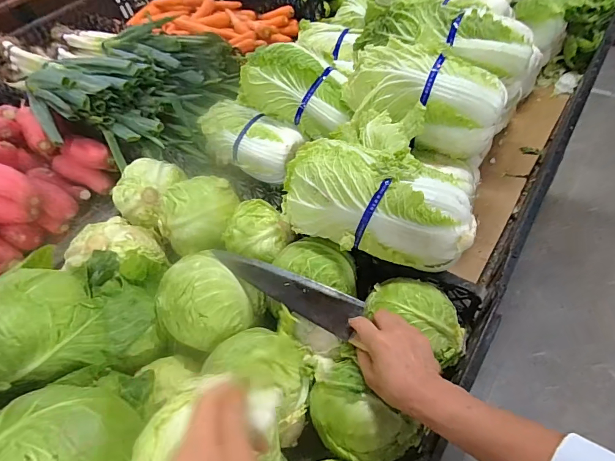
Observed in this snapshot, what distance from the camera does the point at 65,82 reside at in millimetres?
844

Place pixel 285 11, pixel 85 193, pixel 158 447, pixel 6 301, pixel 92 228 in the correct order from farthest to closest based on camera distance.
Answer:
1. pixel 285 11
2. pixel 85 193
3. pixel 92 228
4. pixel 6 301
5. pixel 158 447

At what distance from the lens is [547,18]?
923 mm

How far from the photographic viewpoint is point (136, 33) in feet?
3.688

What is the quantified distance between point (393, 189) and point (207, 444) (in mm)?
376

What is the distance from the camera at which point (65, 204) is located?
87.3 cm

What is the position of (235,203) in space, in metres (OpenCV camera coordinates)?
(-0.129, -0.049, 0.722)

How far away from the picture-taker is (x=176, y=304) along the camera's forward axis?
1.881 ft

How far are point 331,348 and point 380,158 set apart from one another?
0.937ft

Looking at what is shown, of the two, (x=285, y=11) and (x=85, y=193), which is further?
(x=285, y=11)

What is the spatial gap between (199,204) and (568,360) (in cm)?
143.6

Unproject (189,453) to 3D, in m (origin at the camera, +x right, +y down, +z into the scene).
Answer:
(-0.084, 0.161, 0.286)

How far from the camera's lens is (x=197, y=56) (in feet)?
3.417

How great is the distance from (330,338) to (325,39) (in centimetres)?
81.4

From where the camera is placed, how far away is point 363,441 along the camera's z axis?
0.458m

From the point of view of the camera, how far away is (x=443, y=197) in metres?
0.534

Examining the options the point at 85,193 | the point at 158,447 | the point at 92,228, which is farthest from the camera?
the point at 85,193

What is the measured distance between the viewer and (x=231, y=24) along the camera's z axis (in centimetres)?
139.5

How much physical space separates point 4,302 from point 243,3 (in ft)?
4.579

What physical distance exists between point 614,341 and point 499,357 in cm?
43.0

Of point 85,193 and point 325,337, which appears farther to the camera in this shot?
point 85,193

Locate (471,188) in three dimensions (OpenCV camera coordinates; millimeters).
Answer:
(291, -75, 662)

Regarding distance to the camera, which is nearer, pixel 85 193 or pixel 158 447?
pixel 158 447
